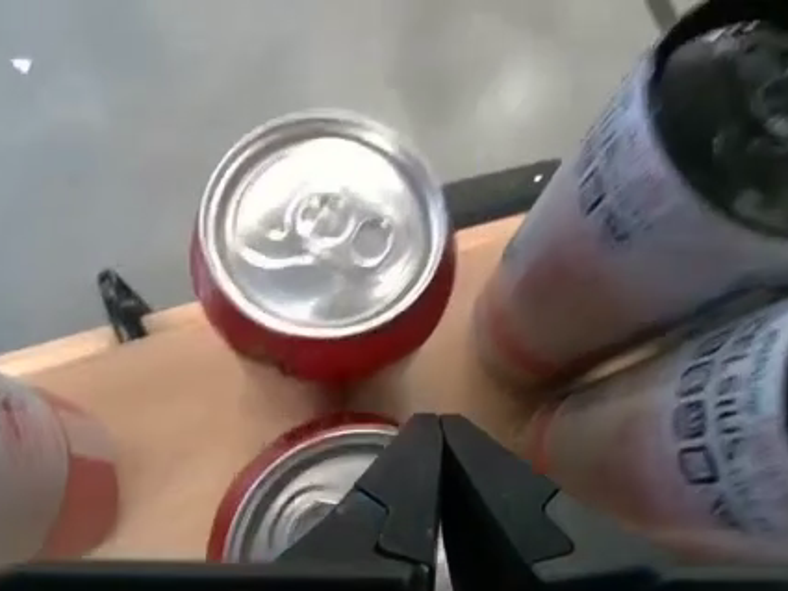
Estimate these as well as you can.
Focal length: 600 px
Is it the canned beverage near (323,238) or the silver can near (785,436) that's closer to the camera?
the silver can
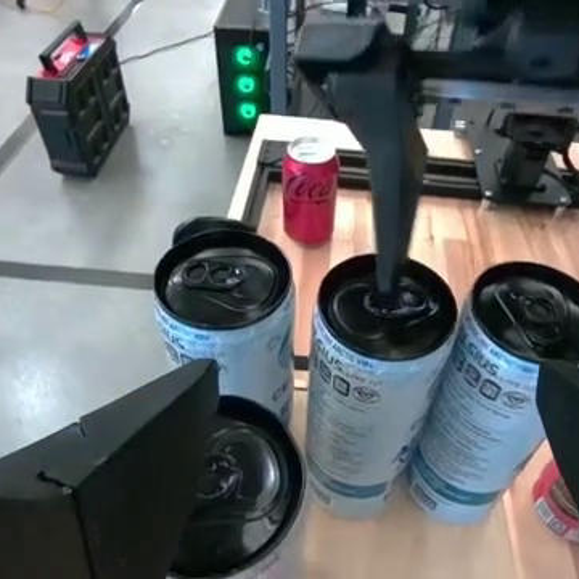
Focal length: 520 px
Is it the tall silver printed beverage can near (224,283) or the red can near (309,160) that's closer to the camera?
the tall silver printed beverage can
